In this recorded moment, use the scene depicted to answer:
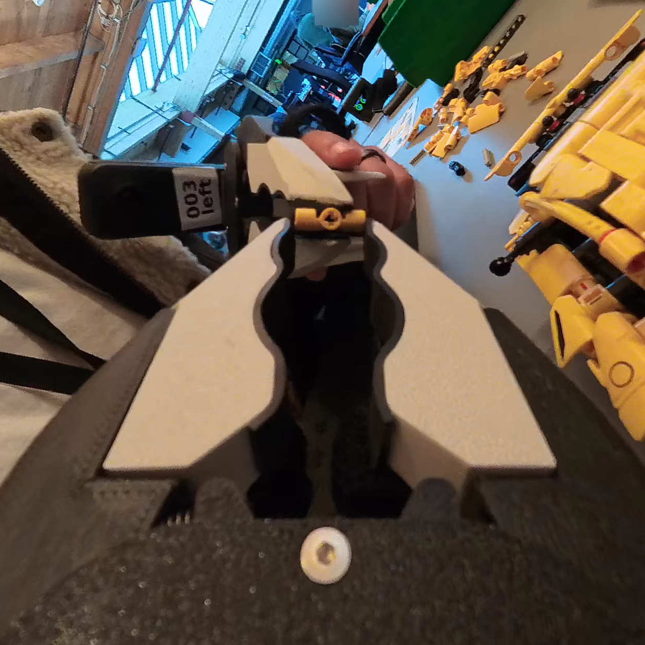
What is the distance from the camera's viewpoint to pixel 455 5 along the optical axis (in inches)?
16.42

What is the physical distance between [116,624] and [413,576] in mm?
32

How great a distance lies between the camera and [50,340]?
24.2cm

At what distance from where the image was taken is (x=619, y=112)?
0.338ft

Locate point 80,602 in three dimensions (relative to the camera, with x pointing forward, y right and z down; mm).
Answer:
(51, -26, 30)

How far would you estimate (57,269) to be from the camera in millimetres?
267

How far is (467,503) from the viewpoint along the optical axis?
6.8 centimetres

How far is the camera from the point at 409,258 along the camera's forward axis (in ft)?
0.359

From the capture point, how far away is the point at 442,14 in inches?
16.70

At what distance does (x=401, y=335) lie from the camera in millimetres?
88

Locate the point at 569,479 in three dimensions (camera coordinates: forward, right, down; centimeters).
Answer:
(6.4, 3.7, 2.2)

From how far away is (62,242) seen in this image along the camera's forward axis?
0.256 meters

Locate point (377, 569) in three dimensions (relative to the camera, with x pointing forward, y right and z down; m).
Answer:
(0.053, 0.007, 0.028)

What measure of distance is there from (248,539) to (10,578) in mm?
30
